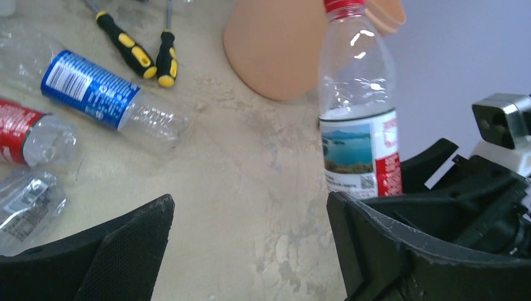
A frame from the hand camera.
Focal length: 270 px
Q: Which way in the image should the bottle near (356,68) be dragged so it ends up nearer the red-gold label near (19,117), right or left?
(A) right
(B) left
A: B
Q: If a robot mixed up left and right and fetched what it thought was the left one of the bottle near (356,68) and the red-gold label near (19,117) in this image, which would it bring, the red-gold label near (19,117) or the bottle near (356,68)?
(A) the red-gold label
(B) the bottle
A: B
